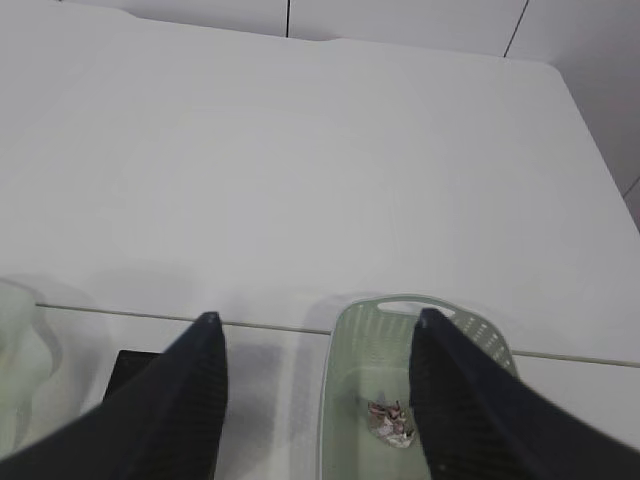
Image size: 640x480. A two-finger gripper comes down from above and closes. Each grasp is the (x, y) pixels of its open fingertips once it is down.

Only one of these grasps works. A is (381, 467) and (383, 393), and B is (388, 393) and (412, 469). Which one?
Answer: A

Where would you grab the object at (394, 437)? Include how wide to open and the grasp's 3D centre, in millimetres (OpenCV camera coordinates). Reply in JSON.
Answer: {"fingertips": [[357, 423], [418, 427]], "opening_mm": 54, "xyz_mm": [59, 180, 433]}

